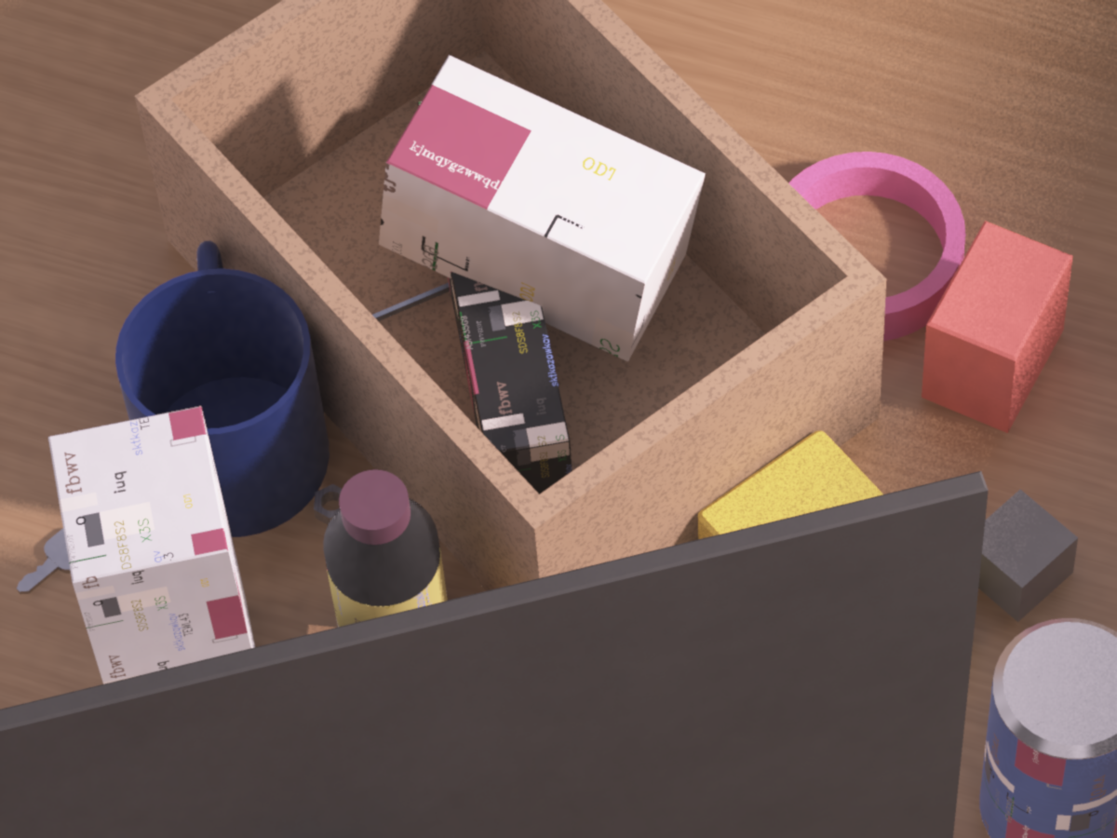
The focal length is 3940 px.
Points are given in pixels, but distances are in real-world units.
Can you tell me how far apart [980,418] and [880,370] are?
0.204ft

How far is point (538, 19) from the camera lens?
6.205ft

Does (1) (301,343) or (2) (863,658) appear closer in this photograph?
(2) (863,658)

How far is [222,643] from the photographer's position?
67.06 inches

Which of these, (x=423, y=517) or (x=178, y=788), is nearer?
(x=178, y=788)

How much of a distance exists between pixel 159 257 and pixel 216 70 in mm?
128

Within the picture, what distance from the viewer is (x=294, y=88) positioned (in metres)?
1.889

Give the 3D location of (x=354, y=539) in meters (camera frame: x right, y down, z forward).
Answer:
(-0.089, 0.052, 1.715)

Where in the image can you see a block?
(996, 326)

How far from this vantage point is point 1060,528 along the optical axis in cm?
178.9

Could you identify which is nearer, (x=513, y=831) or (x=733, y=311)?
(x=513, y=831)

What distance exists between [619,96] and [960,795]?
369mm

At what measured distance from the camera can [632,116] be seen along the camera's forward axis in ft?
6.116

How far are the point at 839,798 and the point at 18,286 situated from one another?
59.0 cm

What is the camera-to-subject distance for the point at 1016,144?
193.9 cm

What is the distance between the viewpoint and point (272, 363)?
6.118 feet

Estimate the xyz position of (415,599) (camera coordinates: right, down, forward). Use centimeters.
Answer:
(-6.3, 7.9, 174.0)

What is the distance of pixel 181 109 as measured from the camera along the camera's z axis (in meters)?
1.838
